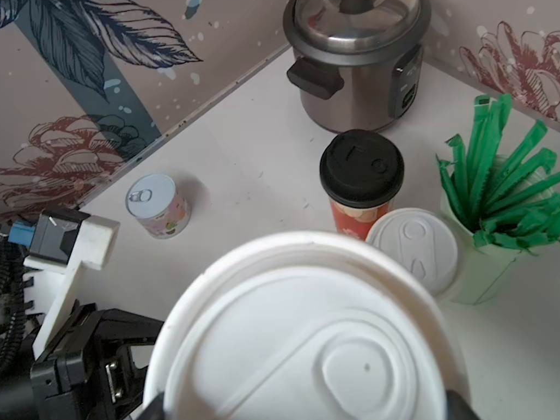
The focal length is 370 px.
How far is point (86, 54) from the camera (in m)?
0.568
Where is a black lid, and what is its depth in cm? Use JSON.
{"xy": [362, 163], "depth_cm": 37.4}
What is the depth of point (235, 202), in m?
0.588
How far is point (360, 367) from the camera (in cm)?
9.3
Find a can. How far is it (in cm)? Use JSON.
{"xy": [155, 204], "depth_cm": 52.9}
